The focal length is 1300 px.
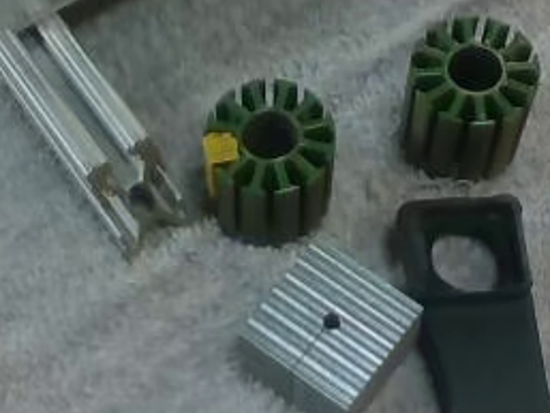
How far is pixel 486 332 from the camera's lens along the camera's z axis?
392mm

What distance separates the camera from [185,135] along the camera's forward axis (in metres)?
0.44

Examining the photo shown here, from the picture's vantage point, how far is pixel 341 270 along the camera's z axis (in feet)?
1.26

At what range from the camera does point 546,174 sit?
43.2cm

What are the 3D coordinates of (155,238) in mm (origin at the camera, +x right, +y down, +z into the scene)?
(-39, 10, 419)

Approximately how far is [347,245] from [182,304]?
56 millimetres

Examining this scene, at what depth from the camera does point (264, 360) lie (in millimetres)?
381

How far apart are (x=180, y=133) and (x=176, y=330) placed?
71 millimetres

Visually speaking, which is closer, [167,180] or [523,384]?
[523,384]

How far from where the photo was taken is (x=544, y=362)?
402 mm

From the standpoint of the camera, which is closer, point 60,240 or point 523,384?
point 523,384

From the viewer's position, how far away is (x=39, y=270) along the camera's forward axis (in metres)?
0.41

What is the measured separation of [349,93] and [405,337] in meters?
0.10

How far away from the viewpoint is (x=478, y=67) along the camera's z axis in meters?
0.41

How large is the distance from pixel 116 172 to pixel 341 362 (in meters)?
0.10

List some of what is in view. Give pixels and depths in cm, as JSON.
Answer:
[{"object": "finned aluminium block", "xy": [330, 332], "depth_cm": 37.6}, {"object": "black bracket", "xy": [484, 362], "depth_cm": 38.8}]

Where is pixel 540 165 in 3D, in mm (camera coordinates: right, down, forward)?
(88, -13, 433)
